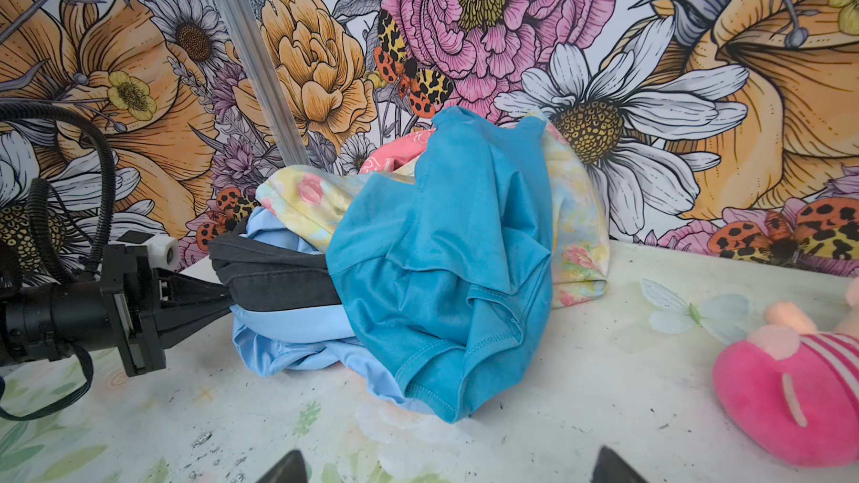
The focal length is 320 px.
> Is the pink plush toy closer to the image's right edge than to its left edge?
yes
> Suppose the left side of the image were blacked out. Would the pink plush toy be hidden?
no
